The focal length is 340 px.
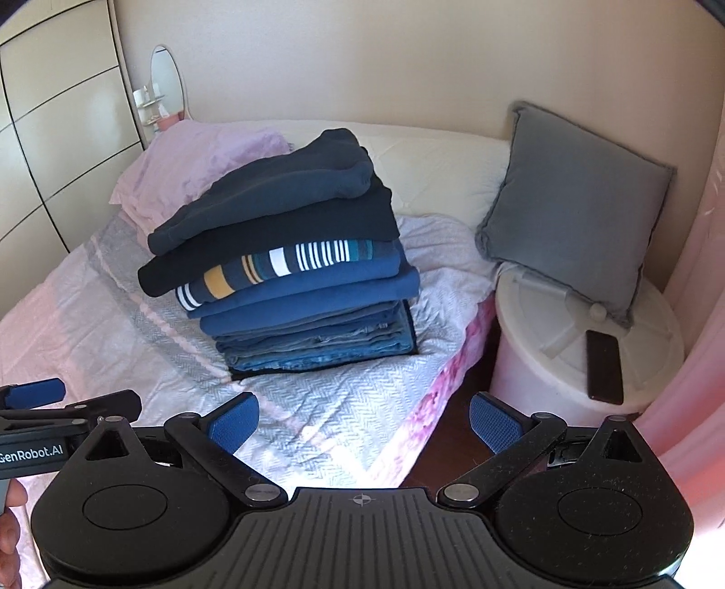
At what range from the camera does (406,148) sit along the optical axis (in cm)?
78.3

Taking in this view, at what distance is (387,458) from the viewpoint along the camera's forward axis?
1.948 feet

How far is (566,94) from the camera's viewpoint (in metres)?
0.58

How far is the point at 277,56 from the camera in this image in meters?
0.95

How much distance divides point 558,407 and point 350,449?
398 millimetres

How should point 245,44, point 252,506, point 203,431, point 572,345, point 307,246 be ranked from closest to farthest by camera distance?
point 252,506, point 203,431, point 307,246, point 572,345, point 245,44

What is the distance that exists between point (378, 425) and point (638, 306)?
26.40 inches

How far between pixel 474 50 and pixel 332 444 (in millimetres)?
957

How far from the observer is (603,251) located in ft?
2.02

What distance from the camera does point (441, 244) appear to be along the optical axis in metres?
0.73

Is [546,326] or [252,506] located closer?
[252,506]

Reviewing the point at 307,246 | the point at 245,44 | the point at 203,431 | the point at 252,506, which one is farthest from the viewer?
the point at 245,44

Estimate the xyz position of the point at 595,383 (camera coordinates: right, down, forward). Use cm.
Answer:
(41.6, 12.1, 50.8)

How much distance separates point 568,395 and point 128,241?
1.37 metres

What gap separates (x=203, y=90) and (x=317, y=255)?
4.847 ft

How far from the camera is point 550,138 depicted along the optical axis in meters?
0.62

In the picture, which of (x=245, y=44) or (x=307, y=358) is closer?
(x=307, y=358)

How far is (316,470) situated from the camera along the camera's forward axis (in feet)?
1.56

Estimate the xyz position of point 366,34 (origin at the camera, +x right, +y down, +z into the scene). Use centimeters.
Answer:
(-0.2, -84.8, 75.8)

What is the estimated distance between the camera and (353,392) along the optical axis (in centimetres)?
54.4

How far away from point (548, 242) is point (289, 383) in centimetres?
62.8

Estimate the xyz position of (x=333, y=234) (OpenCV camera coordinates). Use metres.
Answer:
(-0.044, -0.106, 0.428)
